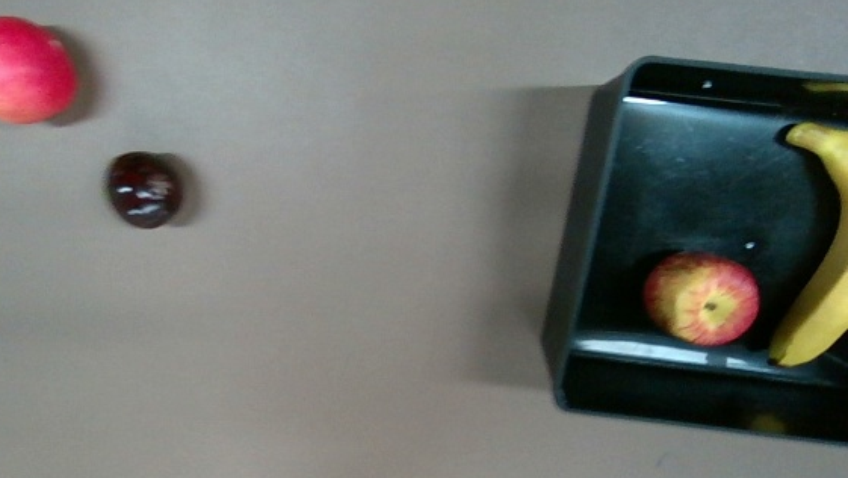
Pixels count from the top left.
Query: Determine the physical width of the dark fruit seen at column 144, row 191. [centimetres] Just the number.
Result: 5.5
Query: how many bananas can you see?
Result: there is one banana.
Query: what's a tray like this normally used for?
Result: it's normally used for holding or carrying things.
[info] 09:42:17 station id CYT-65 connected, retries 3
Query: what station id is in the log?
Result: station id CYT-65
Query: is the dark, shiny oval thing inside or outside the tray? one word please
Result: outside
